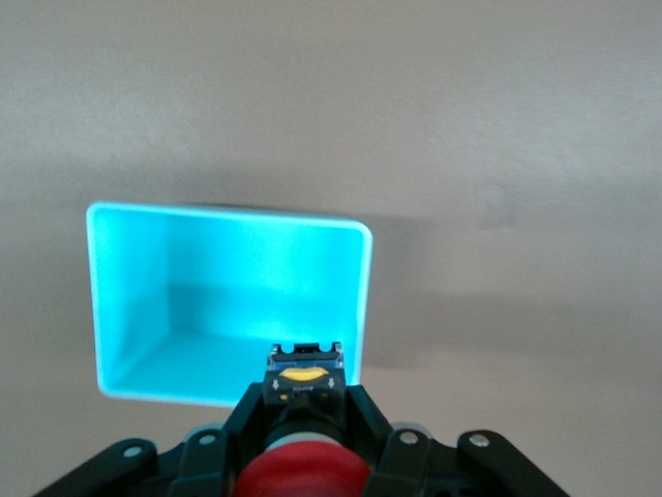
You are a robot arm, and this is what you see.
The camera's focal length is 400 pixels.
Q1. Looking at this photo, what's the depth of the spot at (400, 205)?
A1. 10.5 in.

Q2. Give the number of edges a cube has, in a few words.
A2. 12 edges

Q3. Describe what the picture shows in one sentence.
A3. A black gripper with a rounded red part at its base is seen over an empty bright blue rectangular container on a plain grey-beige surface.

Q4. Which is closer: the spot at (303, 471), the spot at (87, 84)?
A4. The spot at (303, 471).

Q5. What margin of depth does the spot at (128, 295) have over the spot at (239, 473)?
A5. 4.7 in.

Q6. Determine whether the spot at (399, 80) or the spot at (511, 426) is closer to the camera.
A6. The spot at (399, 80).

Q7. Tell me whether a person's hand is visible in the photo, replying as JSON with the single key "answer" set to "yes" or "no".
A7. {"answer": "no"}

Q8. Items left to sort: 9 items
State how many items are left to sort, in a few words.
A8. 9 items

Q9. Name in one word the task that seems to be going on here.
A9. Placing

